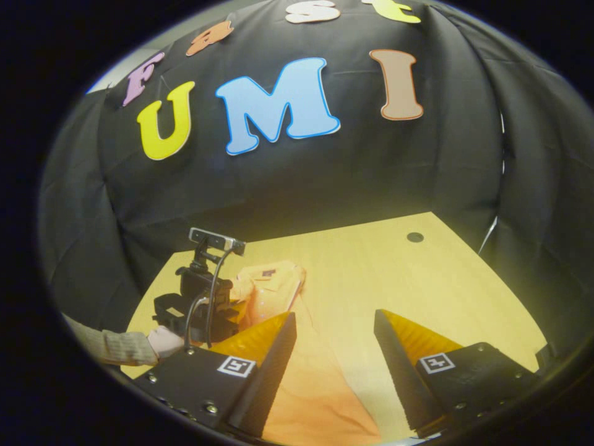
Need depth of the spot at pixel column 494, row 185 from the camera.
The depth is 41.6 cm.
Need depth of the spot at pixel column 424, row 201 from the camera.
The depth is 60.9 cm.
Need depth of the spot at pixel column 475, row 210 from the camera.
The depth is 48.5 cm.
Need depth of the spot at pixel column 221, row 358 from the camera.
The depth is 7.0 cm.
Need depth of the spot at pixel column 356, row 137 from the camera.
The depth is 52.9 cm.
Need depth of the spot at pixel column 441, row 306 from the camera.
The depth is 28.2 cm.
